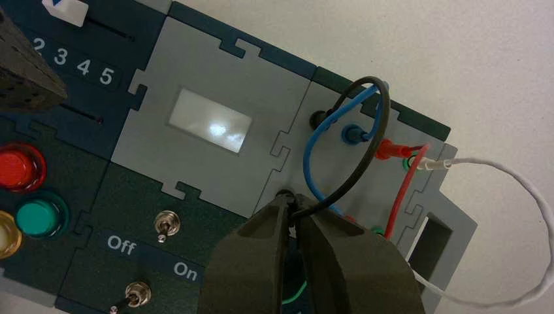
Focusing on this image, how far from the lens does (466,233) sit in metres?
0.188

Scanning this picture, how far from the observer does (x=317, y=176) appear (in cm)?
18.1

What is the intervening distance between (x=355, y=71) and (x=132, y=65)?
0.188 metres

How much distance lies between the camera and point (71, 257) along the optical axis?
182 mm

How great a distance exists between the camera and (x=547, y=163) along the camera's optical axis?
276mm

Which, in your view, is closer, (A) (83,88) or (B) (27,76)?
(B) (27,76)

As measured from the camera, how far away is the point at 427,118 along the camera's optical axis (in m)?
0.181

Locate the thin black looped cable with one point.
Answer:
[360,170]

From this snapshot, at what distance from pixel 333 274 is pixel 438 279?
0.158 meters

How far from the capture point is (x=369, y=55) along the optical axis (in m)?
0.260

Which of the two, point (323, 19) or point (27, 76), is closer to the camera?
point (27, 76)

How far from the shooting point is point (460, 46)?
0.263 metres

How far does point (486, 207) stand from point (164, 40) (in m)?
0.325

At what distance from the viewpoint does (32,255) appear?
0.181 metres

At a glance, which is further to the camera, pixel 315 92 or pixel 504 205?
pixel 504 205

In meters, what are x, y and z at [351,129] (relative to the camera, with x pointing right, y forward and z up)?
(0.048, 0.175, 0.016)

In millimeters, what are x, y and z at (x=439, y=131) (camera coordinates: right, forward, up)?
(108, 182, 16)

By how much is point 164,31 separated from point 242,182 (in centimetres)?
10.6
